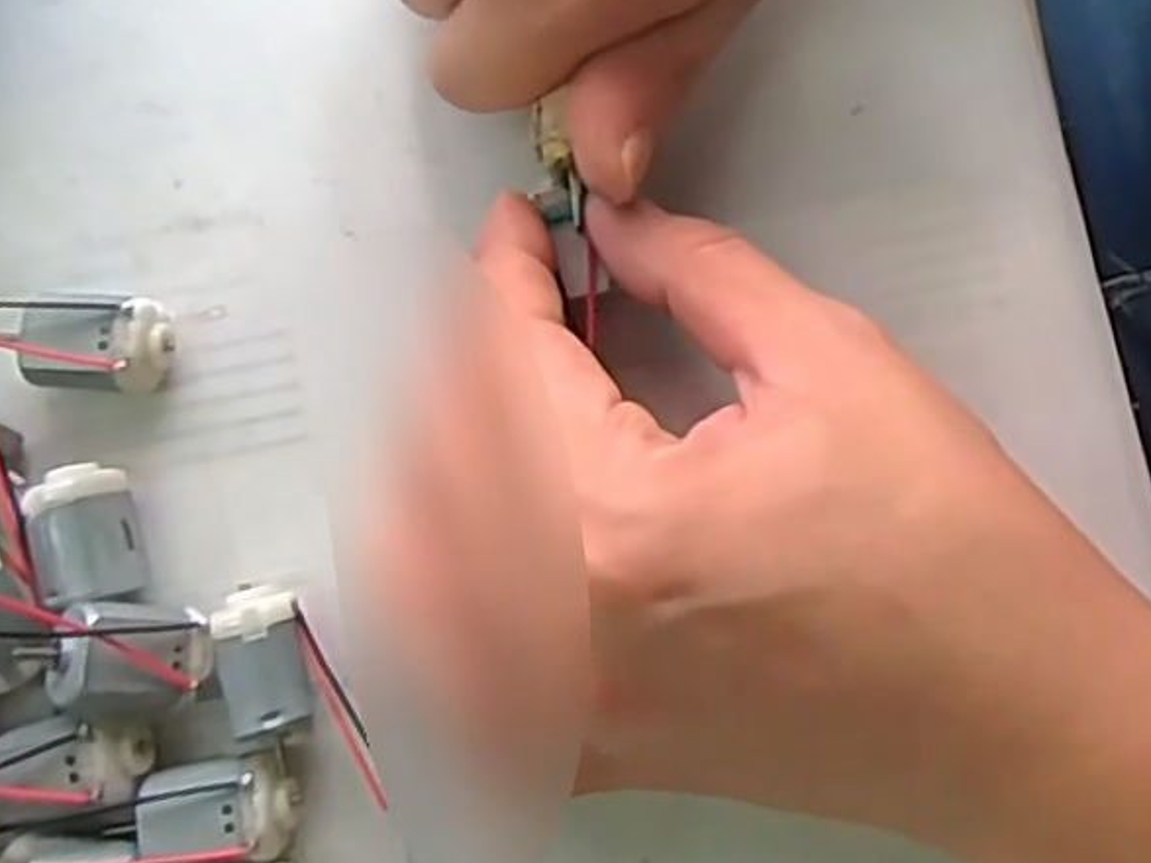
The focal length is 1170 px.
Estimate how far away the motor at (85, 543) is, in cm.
23.1
